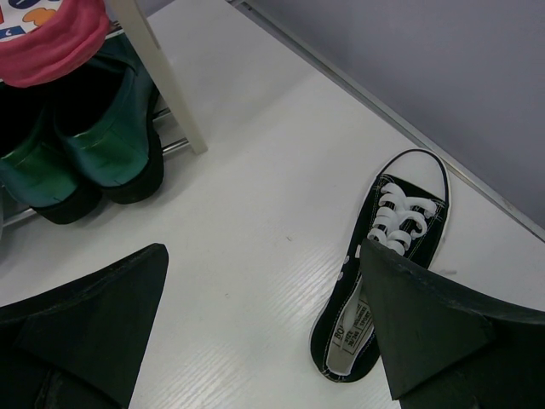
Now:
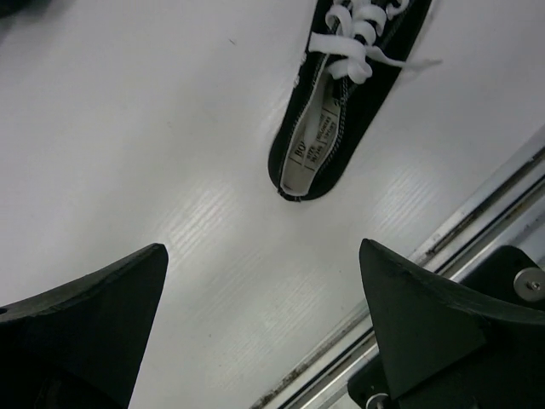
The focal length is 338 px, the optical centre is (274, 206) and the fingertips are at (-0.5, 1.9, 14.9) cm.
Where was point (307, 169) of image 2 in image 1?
[345, 351]
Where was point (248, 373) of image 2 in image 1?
out of view
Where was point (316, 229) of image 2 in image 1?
out of view
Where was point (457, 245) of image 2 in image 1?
out of view
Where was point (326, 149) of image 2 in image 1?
[362, 336]
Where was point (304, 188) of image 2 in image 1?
[346, 369]
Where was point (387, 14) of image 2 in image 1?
[412, 236]
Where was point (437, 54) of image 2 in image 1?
[452, 267]
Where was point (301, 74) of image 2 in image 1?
[344, 270]
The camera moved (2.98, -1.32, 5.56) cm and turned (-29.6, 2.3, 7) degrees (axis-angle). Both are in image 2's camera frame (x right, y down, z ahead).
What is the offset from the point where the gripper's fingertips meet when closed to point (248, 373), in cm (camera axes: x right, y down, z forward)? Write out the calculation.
Match in image 1: out of view, so can't triangulate
Depth by eye ~ 32.4 cm
Right of the camera = (x - centre x) * depth / focal length = (248 - 274) * 32.4 / 338 = -2.5 cm
Down from the camera = (y - centre y) * depth / focal length = (373 - 206) * 32.4 / 338 = 16.0 cm
From the fingertips = (right, down, depth) - fingertips = (-2.5, 16.0, 32.4) - (-0.5, 1.9, 14.9) = (-2.0, 14.1, 17.5) cm
Between the fingers? no
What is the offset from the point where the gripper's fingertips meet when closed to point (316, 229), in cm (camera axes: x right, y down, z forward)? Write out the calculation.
Match in image 1: out of view, so can't triangulate
Depth by eye ~ 30.3 cm
Right of the camera = (x - centre x) * depth / focal length = (316 - 274) * 30.3 / 338 = 3.8 cm
Down from the camera = (y - centre y) * depth / focal length = (229 - 206) * 30.3 / 338 = 2.1 cm
From the fingertips = (right, down, depth) - fingertips = (3.8, 2.1, 30.3) - (-0.5, 1.9, 14.9) = (4.3, 0.2, 15.4) cm
Between the fingers? no
